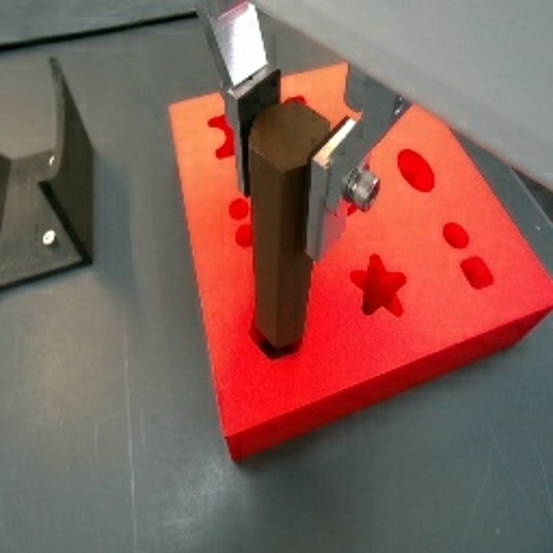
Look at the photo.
Prompt: Assess if pixel x=184, y=89 is at a larger distance from the camera than pixel x=325, y=204.
Options: No | Yes
Response: Yes

Prompt: Range to pixel x=186, y=402?
Options: 122 mm | 465 mm | 239 mm
Response: 239 mm

Prompt: Is pixel x=158, y=439 nearer to the camera than pixel x=521, y=176, or the other way round?
Options: pixel x=158, y=439 | pixel x=521, y=176
Response: pixel x=158, y=439

